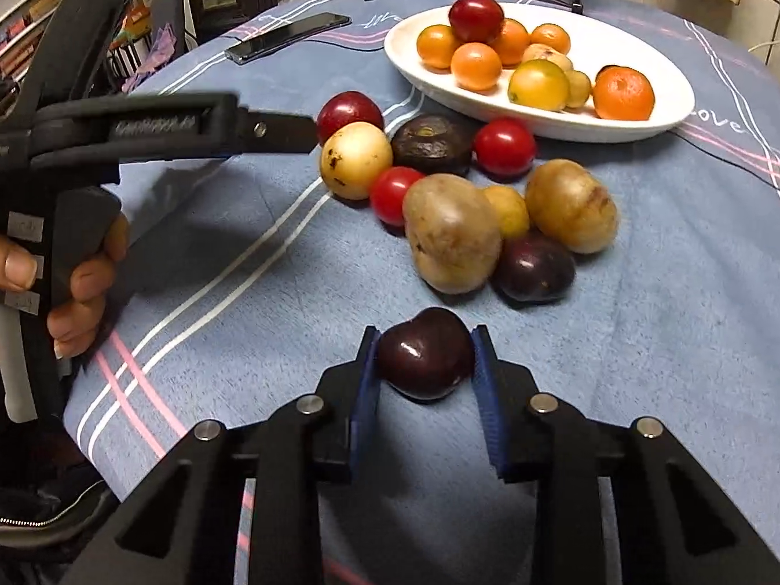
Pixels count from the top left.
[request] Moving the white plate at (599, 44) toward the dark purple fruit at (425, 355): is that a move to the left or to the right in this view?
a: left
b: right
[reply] a
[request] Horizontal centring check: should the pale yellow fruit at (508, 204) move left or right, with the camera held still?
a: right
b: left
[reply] b
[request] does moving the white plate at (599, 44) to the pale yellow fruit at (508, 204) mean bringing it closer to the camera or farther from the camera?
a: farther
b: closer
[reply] b
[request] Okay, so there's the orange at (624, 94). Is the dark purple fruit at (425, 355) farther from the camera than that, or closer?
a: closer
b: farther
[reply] a
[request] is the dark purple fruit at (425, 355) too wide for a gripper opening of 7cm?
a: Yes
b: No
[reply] b
